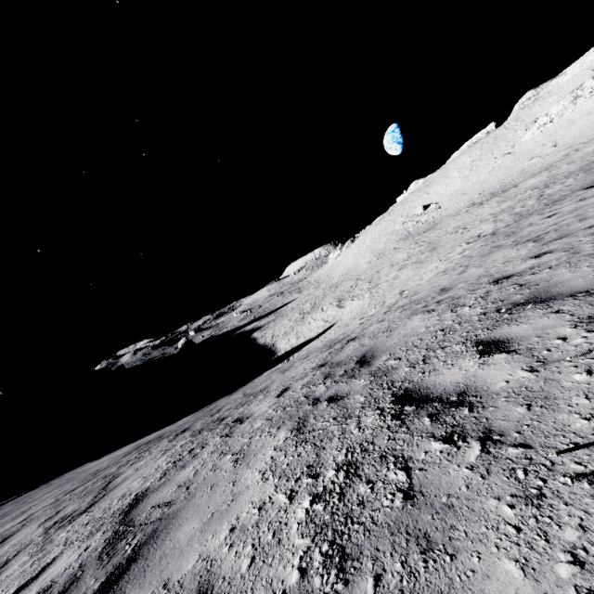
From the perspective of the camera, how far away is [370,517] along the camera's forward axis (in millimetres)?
1774

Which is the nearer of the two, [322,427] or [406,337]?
[322,427]

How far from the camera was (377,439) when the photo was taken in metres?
2.53

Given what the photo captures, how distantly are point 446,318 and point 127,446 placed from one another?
21.2 m

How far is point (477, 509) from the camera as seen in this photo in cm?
148

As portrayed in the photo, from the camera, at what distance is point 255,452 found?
3.63 m

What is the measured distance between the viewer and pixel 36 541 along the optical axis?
5.29 metres

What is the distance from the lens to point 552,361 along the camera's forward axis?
7.60ft

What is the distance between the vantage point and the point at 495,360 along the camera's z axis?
2775mm

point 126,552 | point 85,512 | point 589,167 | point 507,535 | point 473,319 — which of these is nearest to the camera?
point 507,535

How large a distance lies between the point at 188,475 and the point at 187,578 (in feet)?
6.93

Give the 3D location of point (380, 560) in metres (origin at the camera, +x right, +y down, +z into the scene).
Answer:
(0.42, 1.32, 1.49)

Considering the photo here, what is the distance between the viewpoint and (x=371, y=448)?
244 centimetres

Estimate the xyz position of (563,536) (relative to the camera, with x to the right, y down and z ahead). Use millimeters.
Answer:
(1079, 970, 1201)

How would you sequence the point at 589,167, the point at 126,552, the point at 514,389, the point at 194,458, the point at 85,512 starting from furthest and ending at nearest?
the point at 589,167 → the point at 85,512 → the point at 194,458 → the point at 126,552 → the point at 514,389

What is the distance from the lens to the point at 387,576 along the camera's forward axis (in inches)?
54.9

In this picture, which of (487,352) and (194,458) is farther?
(194,458)

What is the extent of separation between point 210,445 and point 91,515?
2.20 meters

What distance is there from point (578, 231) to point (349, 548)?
24.8ft

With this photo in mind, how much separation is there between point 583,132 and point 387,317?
147ft

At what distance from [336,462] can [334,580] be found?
101 cm

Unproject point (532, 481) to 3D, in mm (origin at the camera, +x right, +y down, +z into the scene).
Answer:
(1173, 918, 1480)

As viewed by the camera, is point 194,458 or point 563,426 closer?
point 563,426
